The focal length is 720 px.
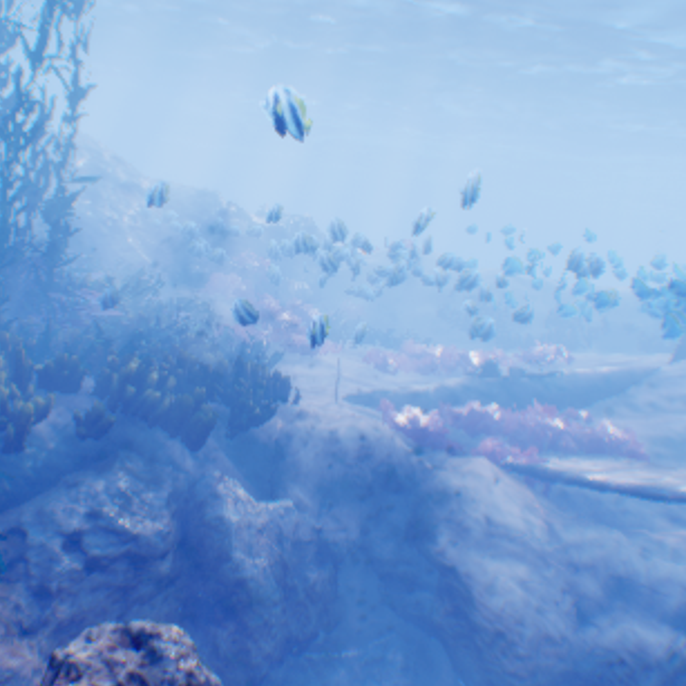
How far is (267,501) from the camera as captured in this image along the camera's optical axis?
9889 millimetres

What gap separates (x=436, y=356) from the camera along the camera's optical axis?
68.3 ft

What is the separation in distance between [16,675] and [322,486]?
228 inches

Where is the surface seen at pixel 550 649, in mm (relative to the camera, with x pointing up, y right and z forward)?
(-3724, 2507, 9594)

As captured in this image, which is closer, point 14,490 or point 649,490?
point 14,490

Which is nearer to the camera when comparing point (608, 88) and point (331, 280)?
point (331, 280)

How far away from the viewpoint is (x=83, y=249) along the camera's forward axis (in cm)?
2212

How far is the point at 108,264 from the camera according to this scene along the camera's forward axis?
2196 cm

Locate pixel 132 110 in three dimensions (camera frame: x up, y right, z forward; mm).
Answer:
(25285, -22891, 73467)

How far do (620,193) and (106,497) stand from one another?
273 feet

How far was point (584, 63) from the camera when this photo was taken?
32.3 metres

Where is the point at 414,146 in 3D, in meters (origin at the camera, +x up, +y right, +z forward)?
(19.23, 6.67, 68.44)

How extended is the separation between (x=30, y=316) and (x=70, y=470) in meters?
5.23

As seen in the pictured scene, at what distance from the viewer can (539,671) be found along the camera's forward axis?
964cm

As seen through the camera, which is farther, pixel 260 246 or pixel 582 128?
pixel 582 128

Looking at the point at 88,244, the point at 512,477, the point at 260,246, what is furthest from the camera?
the point at 260,246

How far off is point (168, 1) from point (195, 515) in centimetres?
2896

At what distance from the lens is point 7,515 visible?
297 inches

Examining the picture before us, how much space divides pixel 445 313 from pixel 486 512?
17.8 m

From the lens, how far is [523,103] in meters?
42.5

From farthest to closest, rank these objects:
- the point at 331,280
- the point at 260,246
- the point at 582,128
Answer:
the point at 582,128
the point at 331,280
the point at 260,246

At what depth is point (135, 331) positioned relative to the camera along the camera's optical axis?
1259 centimetres

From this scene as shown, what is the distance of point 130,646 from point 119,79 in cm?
5798
